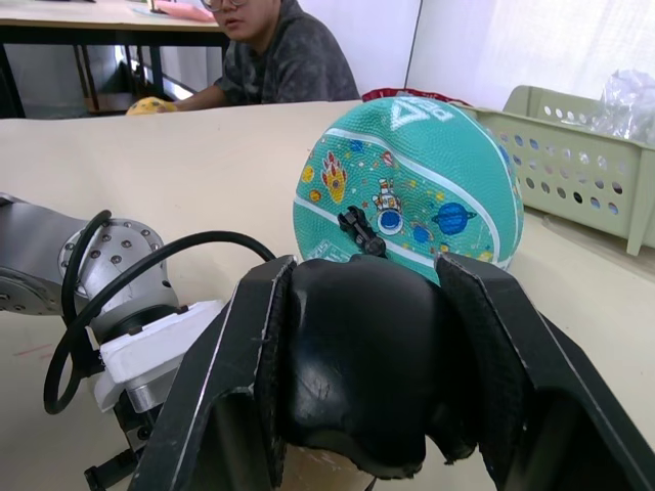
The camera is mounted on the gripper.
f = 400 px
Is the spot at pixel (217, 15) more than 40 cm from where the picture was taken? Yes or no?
Yes.
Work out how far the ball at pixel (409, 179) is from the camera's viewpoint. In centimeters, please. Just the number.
26.2
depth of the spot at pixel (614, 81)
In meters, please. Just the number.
0.566
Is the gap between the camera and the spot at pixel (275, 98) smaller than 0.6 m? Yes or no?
No.
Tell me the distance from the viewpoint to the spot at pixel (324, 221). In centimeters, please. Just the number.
29.7
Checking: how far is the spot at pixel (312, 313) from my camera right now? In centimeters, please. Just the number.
7.3
